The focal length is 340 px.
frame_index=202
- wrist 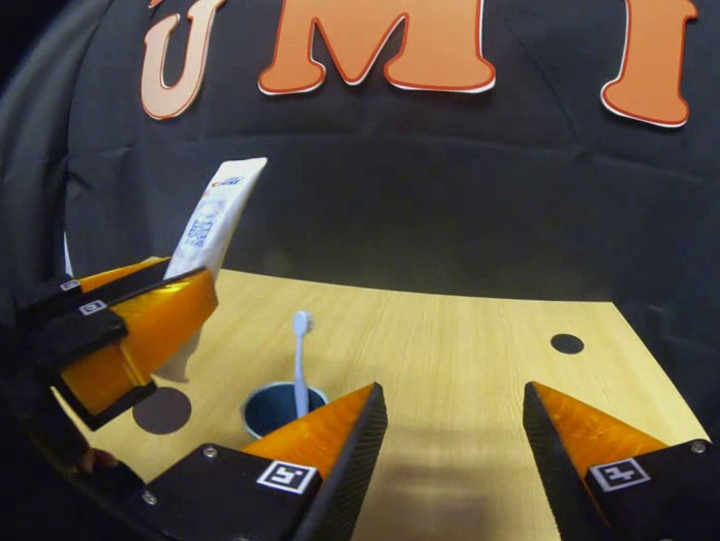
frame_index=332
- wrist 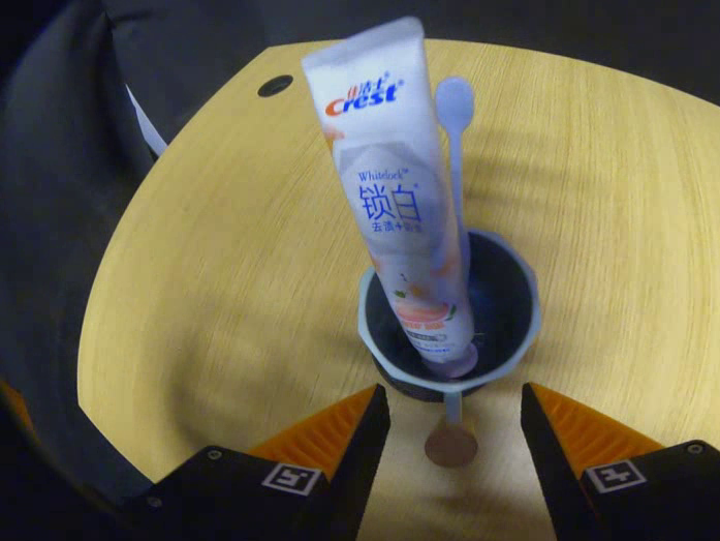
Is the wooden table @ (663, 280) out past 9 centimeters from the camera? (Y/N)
Y
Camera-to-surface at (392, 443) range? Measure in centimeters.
19.1
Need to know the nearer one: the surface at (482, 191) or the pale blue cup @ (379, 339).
pale blue cup @ (379, 339)
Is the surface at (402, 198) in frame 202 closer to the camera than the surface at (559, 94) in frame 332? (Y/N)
N
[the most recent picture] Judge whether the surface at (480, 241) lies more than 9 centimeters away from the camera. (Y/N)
Y
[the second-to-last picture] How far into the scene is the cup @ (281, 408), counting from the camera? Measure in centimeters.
26.7
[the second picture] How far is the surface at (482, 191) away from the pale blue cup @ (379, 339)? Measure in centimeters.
16.5
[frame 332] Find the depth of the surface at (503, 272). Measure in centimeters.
13.4
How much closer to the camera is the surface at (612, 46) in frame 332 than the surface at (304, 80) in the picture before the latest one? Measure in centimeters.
22.0
